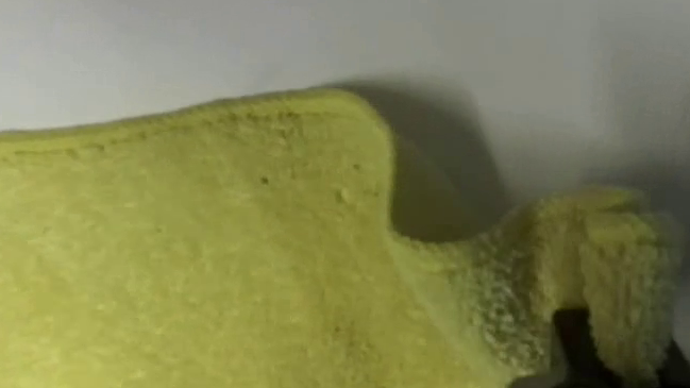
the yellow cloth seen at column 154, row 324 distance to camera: 0.222 metres.
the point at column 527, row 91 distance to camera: 0.186 metres.
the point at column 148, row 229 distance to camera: 0.214 metres.
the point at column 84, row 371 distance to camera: 0.231 metres.
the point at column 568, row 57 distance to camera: 0.182 metres.
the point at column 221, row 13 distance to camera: 0.199 metres.
